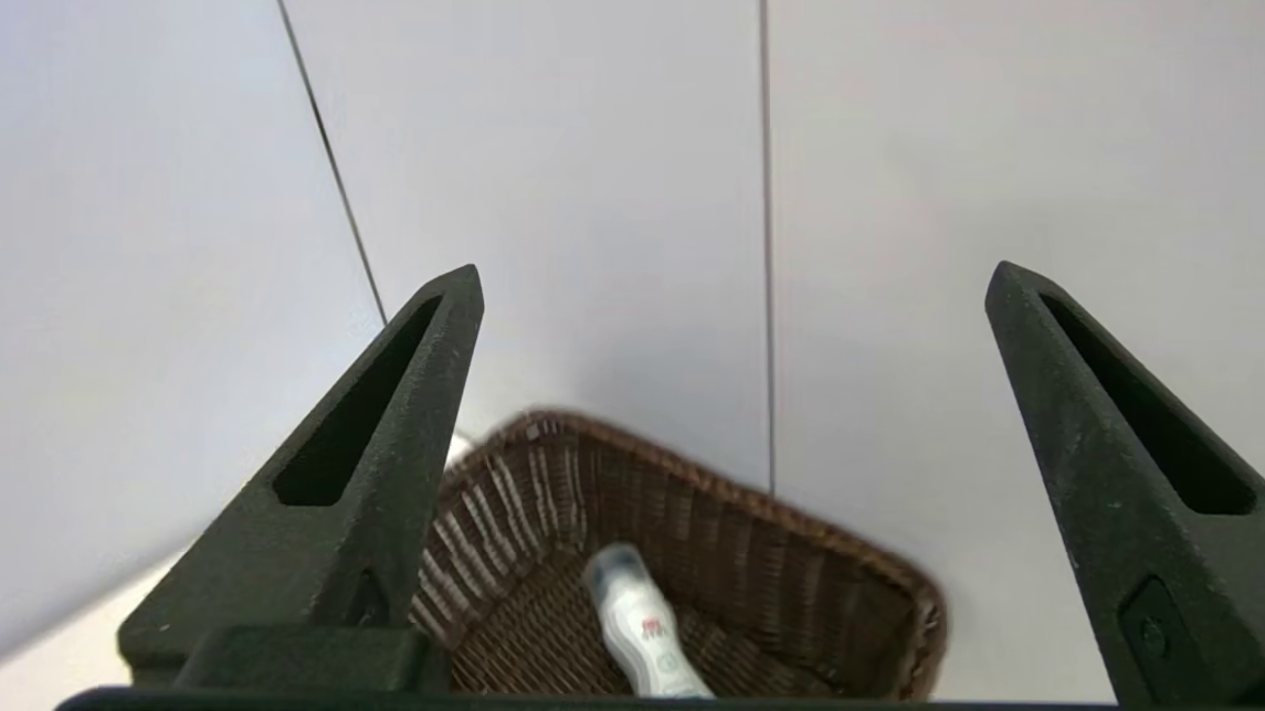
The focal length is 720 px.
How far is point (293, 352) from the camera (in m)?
0.58
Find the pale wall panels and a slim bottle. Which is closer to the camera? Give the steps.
Pale wall panels: pixel (885, 138), depth ≈ 27.4 cm
Slim bottle: pixel (647, 624), depth ≈ 40.7 cm
Depths: 27.4 < 40.7
Answer: pale wall panels
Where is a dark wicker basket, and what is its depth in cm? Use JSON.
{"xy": [775, 568], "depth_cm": 41.3}
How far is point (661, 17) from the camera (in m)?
0.31
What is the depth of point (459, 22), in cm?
39.8
